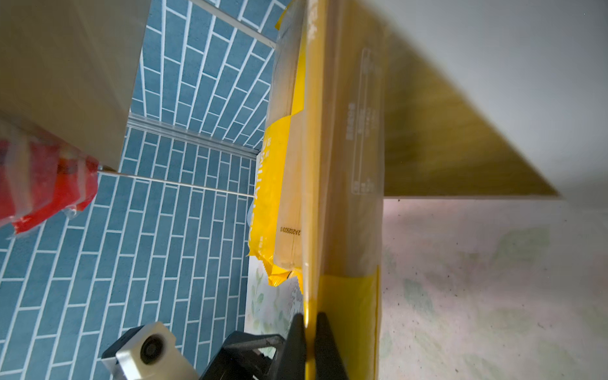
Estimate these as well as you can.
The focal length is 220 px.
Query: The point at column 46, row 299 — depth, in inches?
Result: 21.4 inches
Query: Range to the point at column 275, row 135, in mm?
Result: 252 millimetres
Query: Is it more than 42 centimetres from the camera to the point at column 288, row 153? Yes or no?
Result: no
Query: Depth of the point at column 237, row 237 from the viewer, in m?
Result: 0.839 metres
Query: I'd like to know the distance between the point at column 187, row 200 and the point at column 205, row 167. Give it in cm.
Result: 13.2 centimetres
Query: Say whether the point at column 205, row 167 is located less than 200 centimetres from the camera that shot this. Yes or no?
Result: yes
